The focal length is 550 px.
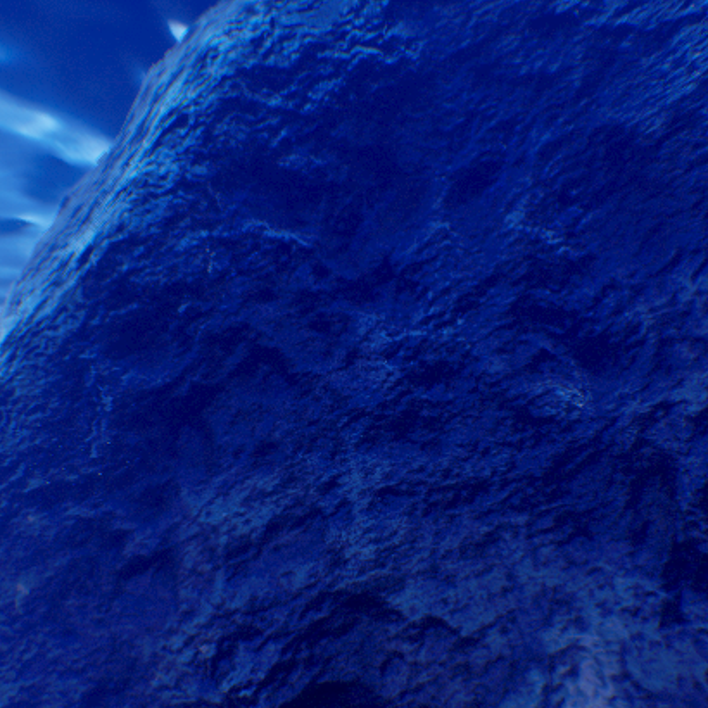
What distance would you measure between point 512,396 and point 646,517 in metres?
1.32

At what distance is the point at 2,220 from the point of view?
383 inches

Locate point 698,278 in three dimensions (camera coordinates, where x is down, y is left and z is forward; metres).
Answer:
(-0.54, -2.63, 4.44)

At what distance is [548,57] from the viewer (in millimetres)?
5200

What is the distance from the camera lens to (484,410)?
456cm

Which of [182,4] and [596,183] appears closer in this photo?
[596,183]

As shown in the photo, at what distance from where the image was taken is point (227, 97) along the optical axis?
5.27m

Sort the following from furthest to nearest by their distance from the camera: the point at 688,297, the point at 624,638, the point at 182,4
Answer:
the point at 182,4 → the point at 688,297 → the point at 624,638

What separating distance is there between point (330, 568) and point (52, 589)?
2631mm

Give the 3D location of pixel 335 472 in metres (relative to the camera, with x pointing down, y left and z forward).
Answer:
(0.98, 0.15, 4.41)

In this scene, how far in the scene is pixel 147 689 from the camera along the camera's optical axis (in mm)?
4028

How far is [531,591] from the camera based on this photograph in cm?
382

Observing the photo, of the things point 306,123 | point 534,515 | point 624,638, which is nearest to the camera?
point 624,638

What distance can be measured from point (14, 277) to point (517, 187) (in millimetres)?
10120

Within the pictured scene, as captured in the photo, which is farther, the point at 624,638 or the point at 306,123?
the point at 306,123

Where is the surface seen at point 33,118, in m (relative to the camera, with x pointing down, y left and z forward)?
(-3.20, 4.46, 8.10)

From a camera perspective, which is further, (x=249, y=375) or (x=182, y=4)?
(x=182, y=4)

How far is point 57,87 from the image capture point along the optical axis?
25.4 feet

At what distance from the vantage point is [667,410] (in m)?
3.98

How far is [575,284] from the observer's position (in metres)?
4.90

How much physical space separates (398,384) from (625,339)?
1.83 metres

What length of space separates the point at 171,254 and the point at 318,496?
2.47m

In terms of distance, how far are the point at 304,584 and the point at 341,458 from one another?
1.05 metres
